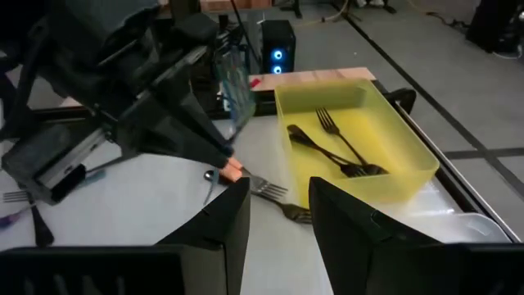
Operator: How far left or right of the fingertips is the yellow bin @ (385, 123)? A rough figure will do.
Robot: Roughly 21 cm to the right for the yellow bin @ (385, 123).
Operator: how far ahead of the gripper tips is the yellow bin @ (385, 123) along its axis
A rough figure will do.
Robot: About 37 cm, forward only.
